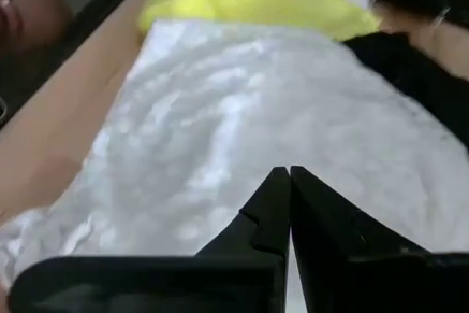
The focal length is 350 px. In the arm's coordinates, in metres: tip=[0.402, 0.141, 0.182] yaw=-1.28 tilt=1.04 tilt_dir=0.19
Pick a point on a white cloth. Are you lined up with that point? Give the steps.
White cloth: at (249, 98)
Spot straight below the gripper: (232, 302)
Gap right in the picture ≈ 0.000 m
Gap up in the picture ≈ 0.142 m
Picture right, in the arm's axes = (cos(yaw), sin(yaw)) = (cos(-1.28), sin(-1.28)) = (0.287, -0.958)
Picture up, in the arm's axes = (-sin(yaw), cos(yaw)) = (0.958, 0.287)
Move = gap right * picture right + gap up * picture up = 0.000 * (0.287, -0.958) + 0.142 * (0.958, 0.287) = (0.136, 0.041) m
Goal = tip + move = (0.402, 0.141) + (0.136, 0.041) = (0.538, 0.182) m
Distance to move = sqrt(0.136^2 + 0.041^2) = 0.142 m
Lined up (within 0.02 m)? 0.142 >= 0.02, so no
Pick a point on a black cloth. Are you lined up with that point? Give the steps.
Black cloth: at (444, 94)
Spot straight below the gripper: (232, 302)
Gap right in the picture ≈ 0.205 m
Gap up in the picture ≈ 0.191 m
Picture right, in the arm's axes = (cos(yaw), sin(yaw)) = (cos(-1.28), sin(-1.28)) = (0.287, -0.958)
Picture up, in the arm's axes = (-sin(yaw), cos(yaw)) = (0.958, 0.287)
Move = gap right * picture right + gap up * picture up = 0.205 * (0.287, -0.958) + 0.191 * (0.958, 0.287) = (0.242, -0.142) m
Goal = tip + move = (0.402, 0.141) + (0.242, -0.142) = (0.644, -0.001) m
Distance to move = sqrt(0.242^2 + (-0.142)^2) = 0.281 m
Lined up (within 0.02 m)? 0.281 >= 0.02, so no
